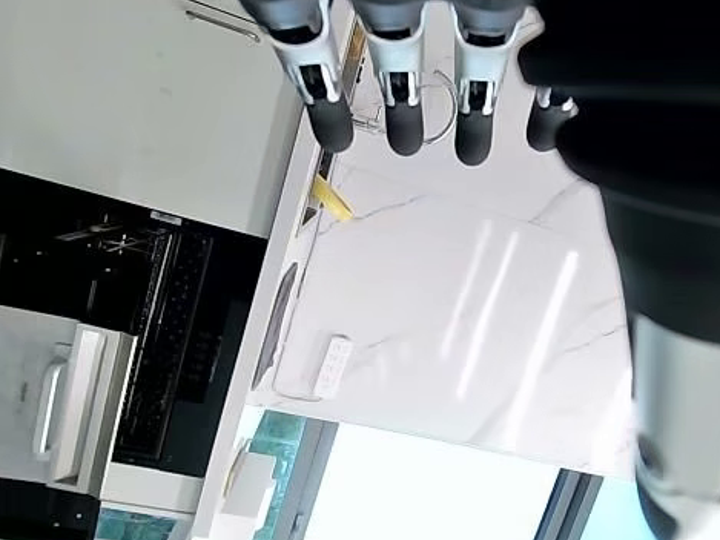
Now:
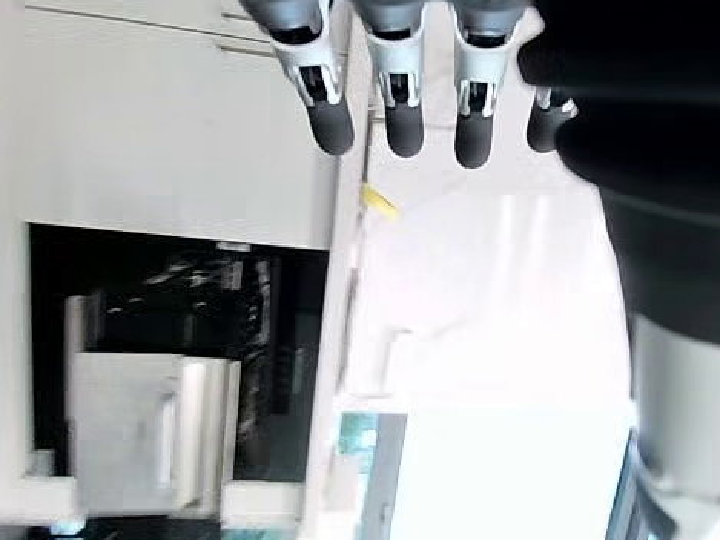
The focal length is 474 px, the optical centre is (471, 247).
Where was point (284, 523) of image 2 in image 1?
[176, 516]
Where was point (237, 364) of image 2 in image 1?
[138, 339]
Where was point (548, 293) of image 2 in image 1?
[497, 318]
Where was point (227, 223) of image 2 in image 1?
[161, 193]
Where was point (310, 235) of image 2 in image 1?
[251, 220]
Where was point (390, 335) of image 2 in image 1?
[328, 338]
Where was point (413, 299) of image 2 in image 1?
[359, 303]
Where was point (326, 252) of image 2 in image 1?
[264, 240]
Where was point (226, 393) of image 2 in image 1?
[122, 369]
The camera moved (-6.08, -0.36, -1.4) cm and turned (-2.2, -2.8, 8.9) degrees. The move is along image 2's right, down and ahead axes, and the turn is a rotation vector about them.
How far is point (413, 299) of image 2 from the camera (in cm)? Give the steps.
Same point in image 1: (359, 303)
Lens distortion: small
Without the rotation = (359, 303) rotated by (2.2, 2.8, -8.9) degrees = (392, 299)
Disparity in x = 392 - 413 = -21 px
Pixels from centre = 392 - 471 = -79 px
Depth = (focal length * move right - pixels from centre * move ahead) / disparity = (474 * (-6.08) - (-79) * (-1.4)) / (-21) = (-2881.92 - 110.6) / (-21) = -2992.52 / (-21) = 142.5 cm
